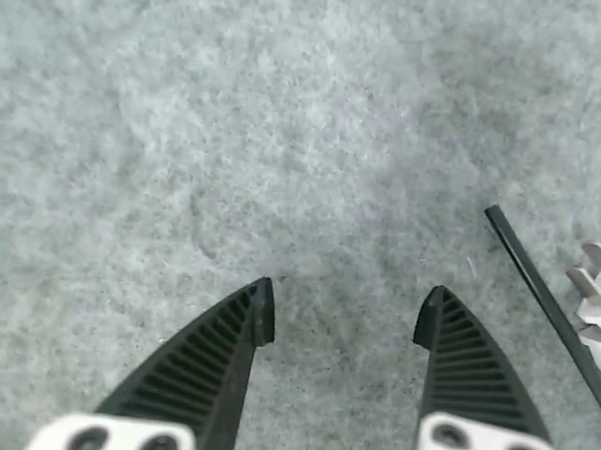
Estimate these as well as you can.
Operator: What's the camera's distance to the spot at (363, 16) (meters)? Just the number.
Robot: 0.134
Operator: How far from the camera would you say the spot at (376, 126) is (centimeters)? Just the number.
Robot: 13.6
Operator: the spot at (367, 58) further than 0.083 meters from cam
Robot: Yep.
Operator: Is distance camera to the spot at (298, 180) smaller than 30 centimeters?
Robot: Yep.
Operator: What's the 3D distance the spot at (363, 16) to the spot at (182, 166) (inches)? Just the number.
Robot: 2.9
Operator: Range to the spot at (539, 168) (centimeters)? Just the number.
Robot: 14.5
